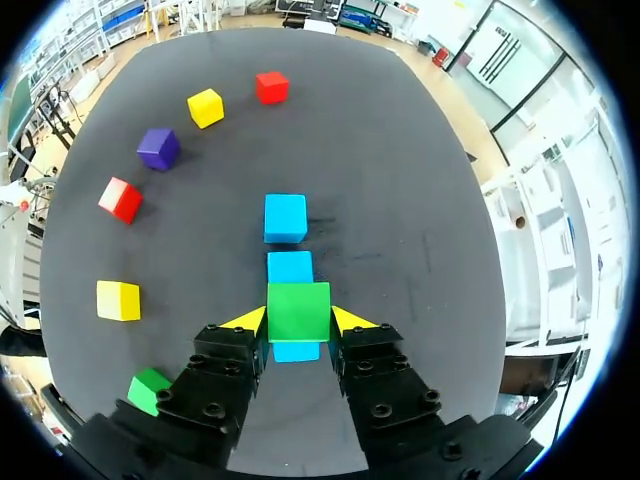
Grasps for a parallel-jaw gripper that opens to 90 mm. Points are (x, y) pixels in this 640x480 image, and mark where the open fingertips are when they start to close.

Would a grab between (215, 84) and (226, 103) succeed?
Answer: No

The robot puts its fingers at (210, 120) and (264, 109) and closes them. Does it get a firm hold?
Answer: No

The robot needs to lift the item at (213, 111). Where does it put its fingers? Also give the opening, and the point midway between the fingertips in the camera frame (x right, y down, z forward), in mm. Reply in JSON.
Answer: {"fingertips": [[186, 124], [226, 103]], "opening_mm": 53, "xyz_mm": [-113, -136, 193]}

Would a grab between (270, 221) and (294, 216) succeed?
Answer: No

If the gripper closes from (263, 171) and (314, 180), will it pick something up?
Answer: No

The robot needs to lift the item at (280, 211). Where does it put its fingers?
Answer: [[251, 223], [313, 224]]

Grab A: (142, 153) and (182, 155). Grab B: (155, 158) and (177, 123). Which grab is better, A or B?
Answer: A

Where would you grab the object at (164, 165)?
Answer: [[137, 186], [166, 127]]

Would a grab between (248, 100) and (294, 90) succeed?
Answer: Yes

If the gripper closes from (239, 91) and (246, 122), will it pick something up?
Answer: No

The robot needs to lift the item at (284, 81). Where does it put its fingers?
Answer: [[250, 96], [289, 89]]

